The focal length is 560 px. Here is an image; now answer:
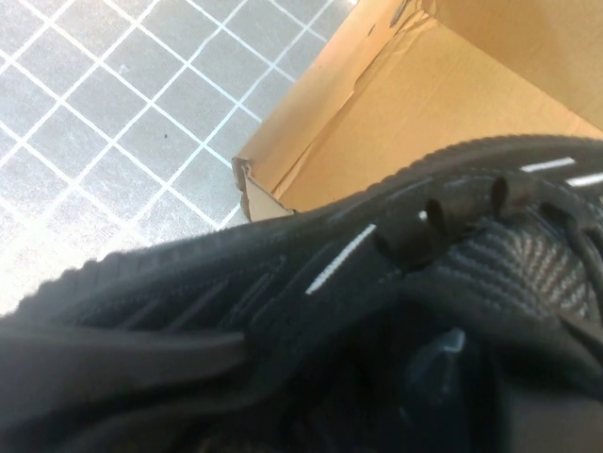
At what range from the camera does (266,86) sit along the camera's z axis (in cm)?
41.3

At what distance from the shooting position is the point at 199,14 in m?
0.42

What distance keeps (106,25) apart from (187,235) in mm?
168

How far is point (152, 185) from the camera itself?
0.40 m

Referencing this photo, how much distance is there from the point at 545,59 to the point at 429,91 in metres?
0.08

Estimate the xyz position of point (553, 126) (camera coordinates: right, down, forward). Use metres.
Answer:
(0.187, -0.076, 0.410)

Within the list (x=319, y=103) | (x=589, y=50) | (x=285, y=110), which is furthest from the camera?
(x=589, y=50)

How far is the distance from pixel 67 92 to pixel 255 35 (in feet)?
0.46

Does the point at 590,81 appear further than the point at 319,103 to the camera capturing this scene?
Yes

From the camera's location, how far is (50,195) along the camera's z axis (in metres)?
0.39

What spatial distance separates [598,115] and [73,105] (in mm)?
370

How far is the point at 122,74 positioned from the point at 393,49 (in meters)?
0.20

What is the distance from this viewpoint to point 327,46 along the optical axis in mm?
279

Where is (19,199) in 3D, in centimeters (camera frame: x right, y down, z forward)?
(-18.7, -2.3, 39.0)

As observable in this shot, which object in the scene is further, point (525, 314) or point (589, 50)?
point (589, 50)

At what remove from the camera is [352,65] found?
330mm

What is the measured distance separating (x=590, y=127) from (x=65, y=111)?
0.37 m

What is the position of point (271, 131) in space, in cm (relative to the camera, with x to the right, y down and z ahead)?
(-1.0, -4.9, 27.3)

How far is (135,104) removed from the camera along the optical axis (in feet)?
1.33

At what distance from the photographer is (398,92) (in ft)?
1.35

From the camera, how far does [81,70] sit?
0.41 metres

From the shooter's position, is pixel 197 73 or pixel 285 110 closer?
pixel 285 110

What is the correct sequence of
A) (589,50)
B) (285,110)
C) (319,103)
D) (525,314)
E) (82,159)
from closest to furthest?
1. (525,314)
2. (285,110)
3. (319,103)
4. (589,50)
5. (82,159)
